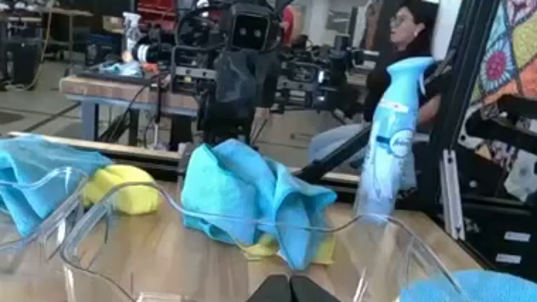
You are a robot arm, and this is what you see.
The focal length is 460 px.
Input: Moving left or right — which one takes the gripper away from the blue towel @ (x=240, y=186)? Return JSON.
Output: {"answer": "right"}
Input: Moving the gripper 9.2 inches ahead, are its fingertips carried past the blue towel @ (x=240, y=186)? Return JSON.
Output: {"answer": false}
